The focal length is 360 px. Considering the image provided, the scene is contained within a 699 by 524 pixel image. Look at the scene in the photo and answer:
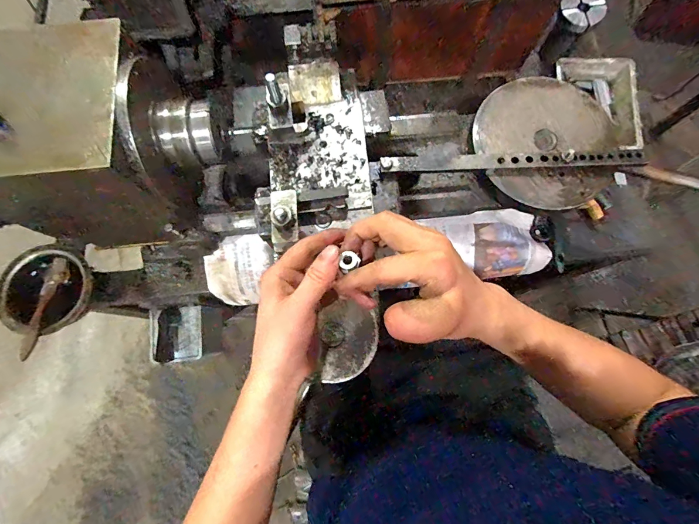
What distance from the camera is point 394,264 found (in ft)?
0.84

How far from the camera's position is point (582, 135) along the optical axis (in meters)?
0.47

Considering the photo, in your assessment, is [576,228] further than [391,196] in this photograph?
Yes

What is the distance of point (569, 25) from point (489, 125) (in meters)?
0.30

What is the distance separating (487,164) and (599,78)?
370 millimetres

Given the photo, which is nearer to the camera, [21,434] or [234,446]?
[234,446]

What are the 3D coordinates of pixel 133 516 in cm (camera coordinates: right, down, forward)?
(-69.3, 81.7, 114.0)

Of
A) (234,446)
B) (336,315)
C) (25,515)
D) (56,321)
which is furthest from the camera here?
(25,515)

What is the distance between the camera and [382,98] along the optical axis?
0.49 m

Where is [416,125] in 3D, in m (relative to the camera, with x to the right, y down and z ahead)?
(0.094, -0.191, 0.498)

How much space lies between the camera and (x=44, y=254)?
53.8cm

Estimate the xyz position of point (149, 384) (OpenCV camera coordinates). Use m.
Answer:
(-0.703, 0.431, 1.252)

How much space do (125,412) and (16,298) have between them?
0.91 meters

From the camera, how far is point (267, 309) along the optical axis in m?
0.27

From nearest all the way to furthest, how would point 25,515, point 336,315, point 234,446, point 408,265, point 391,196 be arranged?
point 408,265, point 234,446, point 336,315, point 391,196, point 25,515

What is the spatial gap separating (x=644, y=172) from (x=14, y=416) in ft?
6.49

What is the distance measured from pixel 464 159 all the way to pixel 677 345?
1.738 ft

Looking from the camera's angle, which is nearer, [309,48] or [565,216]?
[309,48]

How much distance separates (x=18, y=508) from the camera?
4.221 ft

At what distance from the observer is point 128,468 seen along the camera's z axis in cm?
117.6

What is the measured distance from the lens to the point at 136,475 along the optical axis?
117.3 cm

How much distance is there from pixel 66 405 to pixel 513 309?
1.77 metres

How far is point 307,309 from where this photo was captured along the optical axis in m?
0.27
